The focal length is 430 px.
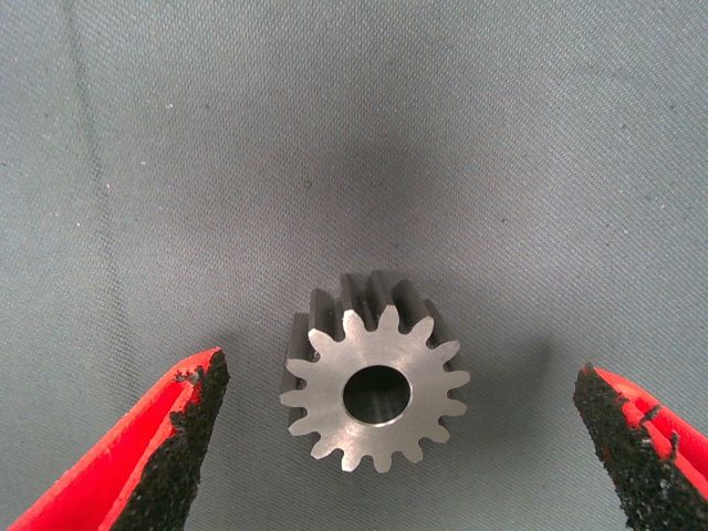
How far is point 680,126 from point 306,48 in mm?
99

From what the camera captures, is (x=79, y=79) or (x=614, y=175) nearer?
(x=79, y=79)

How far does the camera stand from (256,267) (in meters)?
0.111

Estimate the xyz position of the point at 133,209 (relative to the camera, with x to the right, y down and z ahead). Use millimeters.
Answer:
(-54, -15, 103)

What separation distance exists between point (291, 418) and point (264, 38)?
0.086 m

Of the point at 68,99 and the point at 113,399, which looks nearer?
the point at 68,99

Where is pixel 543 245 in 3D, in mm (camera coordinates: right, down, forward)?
(50, -7, 118)

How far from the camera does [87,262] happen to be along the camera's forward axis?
105 millimetres

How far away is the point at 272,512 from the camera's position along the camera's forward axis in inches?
5.27

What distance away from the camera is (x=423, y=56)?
0.103m

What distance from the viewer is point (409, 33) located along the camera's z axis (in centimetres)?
10.1

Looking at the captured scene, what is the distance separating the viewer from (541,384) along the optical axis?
0.426ft

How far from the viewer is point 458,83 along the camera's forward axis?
10.5cm

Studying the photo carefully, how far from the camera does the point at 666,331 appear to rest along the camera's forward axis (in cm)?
12.9

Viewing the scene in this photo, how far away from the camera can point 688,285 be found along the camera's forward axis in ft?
0.410

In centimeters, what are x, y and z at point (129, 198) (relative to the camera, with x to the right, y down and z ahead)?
(-5.5, -1.7, 10.2)

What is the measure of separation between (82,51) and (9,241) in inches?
1.89

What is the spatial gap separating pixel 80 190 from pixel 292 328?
60 millimetres

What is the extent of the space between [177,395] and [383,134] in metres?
0.074

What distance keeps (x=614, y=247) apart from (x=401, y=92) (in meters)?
0.073
